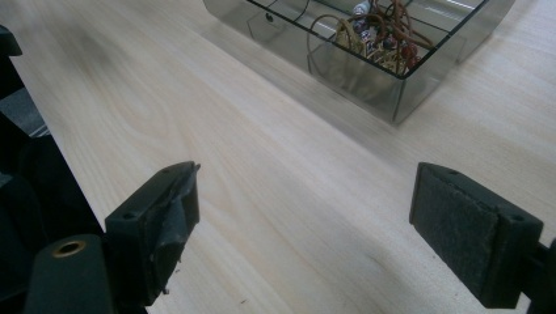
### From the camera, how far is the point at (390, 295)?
0.123 m

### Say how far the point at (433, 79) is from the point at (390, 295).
0.113 m

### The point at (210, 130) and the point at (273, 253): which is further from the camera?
the point at (210, 130)

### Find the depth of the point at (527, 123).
0.150 m

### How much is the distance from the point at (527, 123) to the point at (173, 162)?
0.202 m

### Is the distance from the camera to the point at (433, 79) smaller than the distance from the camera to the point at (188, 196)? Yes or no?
no

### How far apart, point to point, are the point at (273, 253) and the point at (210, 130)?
0.091 m

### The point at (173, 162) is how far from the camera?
0.181 m

